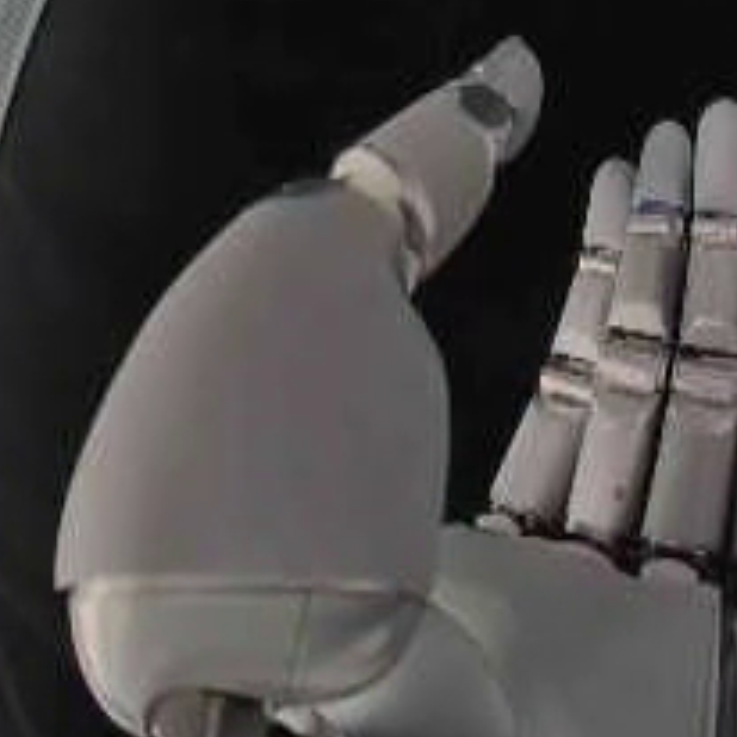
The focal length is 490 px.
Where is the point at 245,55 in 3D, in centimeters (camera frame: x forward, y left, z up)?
(84.0, 25.1, 46.1)

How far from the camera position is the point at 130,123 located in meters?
0.93

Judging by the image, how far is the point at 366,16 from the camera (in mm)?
752

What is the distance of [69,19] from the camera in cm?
111.2

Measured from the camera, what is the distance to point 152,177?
87.8cm

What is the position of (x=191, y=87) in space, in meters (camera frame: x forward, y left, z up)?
(0.877, 0.367, 0.425)

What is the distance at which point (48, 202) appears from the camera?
990 millimetres

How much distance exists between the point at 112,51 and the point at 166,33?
0.596ft

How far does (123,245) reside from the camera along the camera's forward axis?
0.88 metres

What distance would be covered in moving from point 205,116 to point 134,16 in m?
0.42

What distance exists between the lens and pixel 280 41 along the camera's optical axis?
814mm

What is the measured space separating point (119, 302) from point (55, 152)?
1.464 feet

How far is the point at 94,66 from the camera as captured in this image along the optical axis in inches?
40.04

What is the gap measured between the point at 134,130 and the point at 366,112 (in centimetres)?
53.6

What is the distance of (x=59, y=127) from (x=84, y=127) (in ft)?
0.37

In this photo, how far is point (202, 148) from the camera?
0.84m

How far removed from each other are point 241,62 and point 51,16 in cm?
87.5

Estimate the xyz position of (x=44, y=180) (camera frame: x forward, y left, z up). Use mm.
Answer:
(1010, 788, 313)
